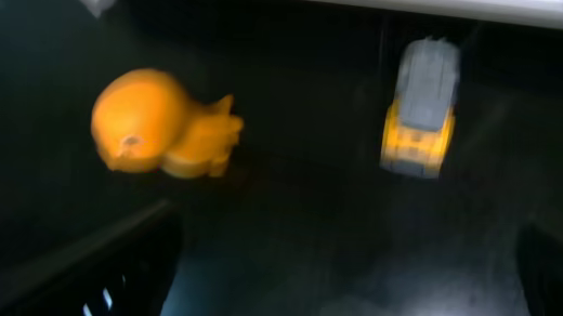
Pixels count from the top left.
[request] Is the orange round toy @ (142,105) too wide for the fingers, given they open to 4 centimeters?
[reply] Yep.
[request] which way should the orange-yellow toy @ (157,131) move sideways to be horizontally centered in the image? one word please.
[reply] right
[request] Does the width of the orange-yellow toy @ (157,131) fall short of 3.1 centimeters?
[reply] Nope.
